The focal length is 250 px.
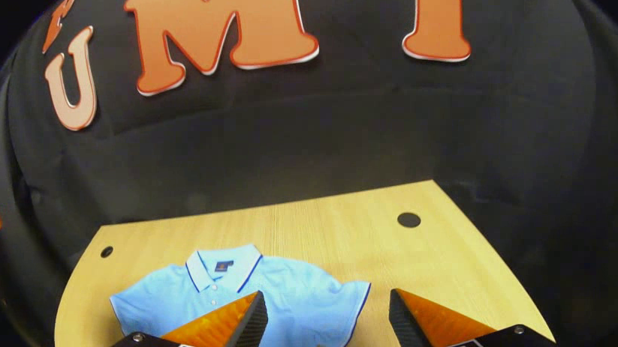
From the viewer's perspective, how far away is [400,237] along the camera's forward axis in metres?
0.457

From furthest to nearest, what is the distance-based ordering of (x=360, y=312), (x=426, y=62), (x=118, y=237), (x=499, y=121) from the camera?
(x=118, y=237) → (x=499, y=121) → (x=426, y=62) → (x=360, y=312)

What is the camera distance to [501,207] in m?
0.511

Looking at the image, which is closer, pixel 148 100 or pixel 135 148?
pixel 148 100

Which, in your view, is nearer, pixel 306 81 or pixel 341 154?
pixel 306 81

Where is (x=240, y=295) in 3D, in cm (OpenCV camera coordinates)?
(-12.3, 23.9, 35.7)

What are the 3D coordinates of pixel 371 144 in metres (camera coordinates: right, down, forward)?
(0.130, -0.071, 0.491)

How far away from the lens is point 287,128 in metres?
0.454

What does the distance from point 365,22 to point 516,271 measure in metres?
0.861

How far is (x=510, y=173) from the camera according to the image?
47.0 cm

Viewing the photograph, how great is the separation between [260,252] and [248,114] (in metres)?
0.311

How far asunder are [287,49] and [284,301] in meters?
0.473

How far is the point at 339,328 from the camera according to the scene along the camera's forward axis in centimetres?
28.3

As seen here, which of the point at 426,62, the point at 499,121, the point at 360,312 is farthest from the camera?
the point at 499,121

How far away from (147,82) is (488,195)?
88.0 cm

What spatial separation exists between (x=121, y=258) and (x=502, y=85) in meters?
1.070

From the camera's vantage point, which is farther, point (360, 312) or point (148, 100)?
point (148, 100)

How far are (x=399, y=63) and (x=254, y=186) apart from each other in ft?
1.432

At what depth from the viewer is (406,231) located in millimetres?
471

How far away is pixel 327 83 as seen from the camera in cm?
39.5

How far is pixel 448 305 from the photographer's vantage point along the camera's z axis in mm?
282

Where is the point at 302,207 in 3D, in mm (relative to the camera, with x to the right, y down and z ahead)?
(-16, 99, 604)

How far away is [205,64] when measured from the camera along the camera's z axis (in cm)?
34.7
